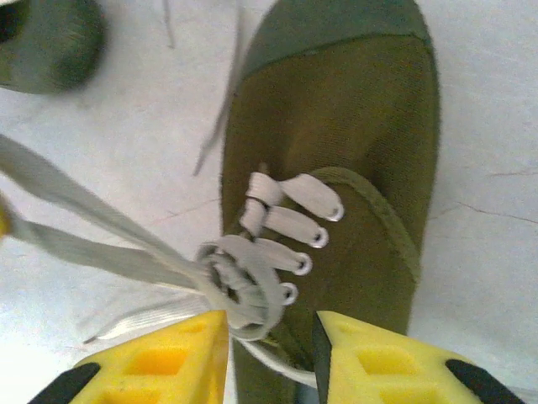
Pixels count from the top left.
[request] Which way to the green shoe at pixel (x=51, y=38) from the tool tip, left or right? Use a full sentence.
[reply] To reach the green shoe at pixel (x=51, y=38), the hand has to go left.
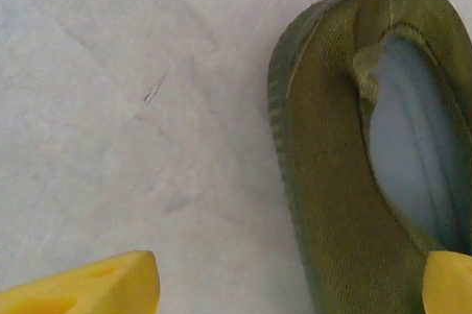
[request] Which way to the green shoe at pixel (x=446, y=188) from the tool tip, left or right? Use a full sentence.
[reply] To reach the green shoe, the hand has to go right.
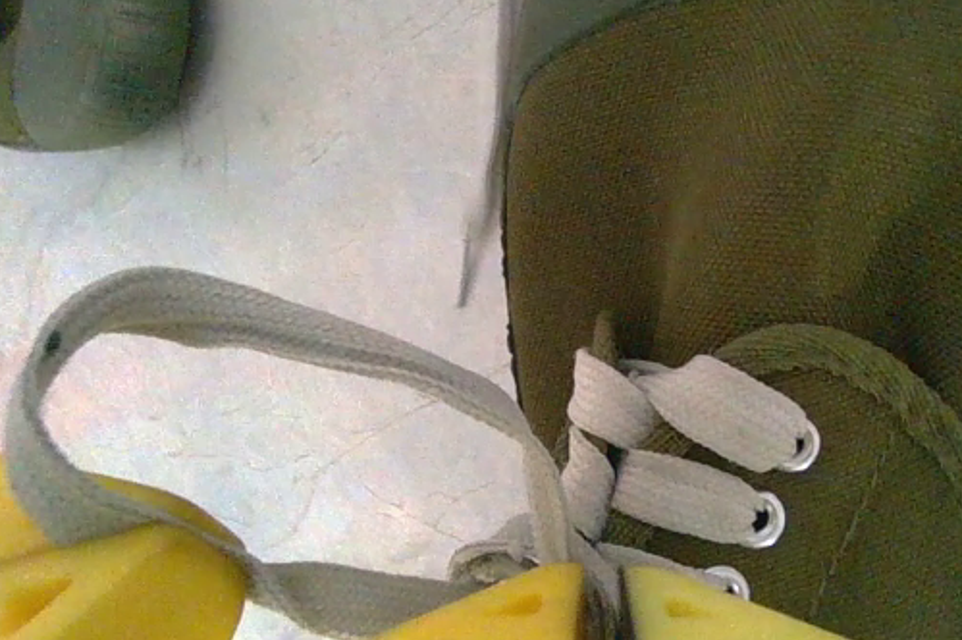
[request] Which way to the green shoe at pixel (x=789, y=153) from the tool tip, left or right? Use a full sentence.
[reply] To reach the green shoe at pixel (x=789, y=153), the hand has to go right.
